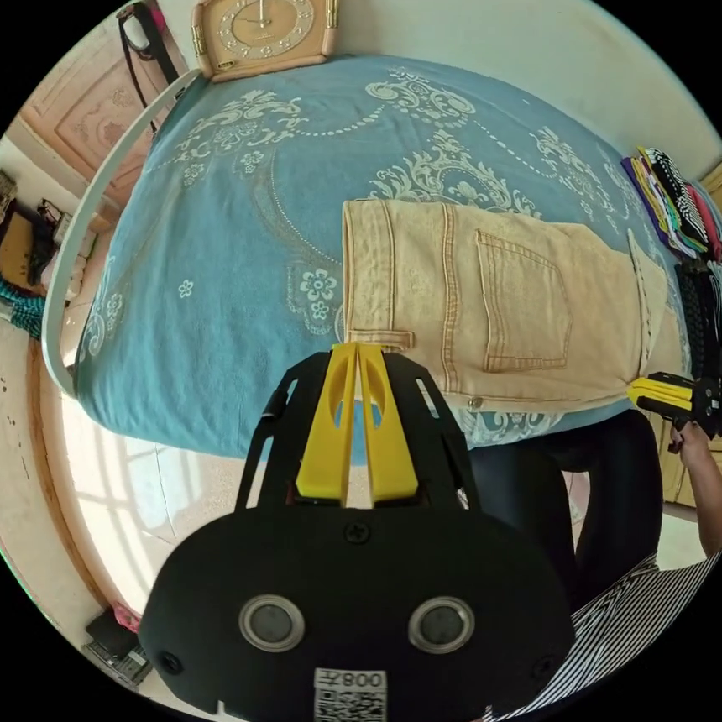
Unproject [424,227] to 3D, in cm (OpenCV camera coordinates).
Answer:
(8.4, -17.4, 27.2)

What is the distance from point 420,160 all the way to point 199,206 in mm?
417

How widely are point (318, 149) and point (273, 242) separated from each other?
22.5 centimetres

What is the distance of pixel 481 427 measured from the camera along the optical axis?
11.56 inches

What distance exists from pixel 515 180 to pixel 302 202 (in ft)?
1.457

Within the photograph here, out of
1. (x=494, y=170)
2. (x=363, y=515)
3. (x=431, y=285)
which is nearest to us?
(x=363, y=515)

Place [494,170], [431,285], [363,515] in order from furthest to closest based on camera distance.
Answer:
[494,170], [431,285], [363,515]

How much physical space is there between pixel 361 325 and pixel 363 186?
0.245 metres

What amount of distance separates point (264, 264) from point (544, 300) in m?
0.429

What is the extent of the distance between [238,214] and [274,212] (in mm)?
66

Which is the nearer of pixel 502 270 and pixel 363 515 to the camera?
pixel 363 515

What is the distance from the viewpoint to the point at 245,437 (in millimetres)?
288

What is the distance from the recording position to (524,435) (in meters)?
0.303

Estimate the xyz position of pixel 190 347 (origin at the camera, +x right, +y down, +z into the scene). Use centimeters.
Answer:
(-24.9, -1.9, 28.8)

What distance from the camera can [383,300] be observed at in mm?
280

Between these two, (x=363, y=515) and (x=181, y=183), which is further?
(x=181, y=183)

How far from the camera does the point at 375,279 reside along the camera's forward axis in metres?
0.278

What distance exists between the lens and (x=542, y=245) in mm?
292

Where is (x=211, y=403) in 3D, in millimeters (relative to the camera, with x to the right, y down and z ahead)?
(-207, 60, 286)

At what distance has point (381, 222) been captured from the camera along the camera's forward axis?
27.1 cm

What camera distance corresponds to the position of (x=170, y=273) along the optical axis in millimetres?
295

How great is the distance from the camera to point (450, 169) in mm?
336
